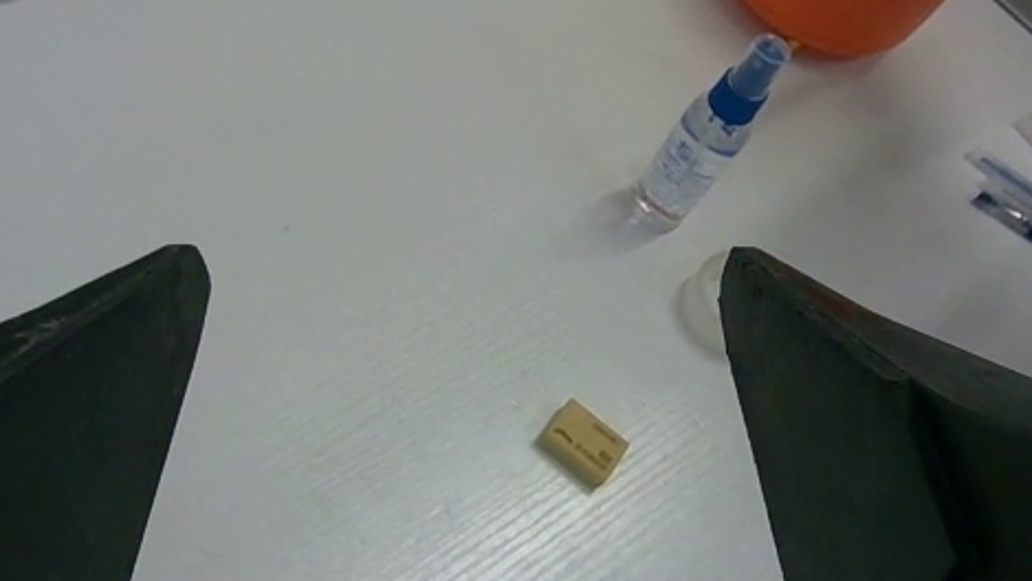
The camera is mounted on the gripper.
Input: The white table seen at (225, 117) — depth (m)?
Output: About 0.430 meters.
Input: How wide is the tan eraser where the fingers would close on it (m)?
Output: About 0.035 meters.
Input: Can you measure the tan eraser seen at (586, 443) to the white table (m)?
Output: About 0.234 meters.
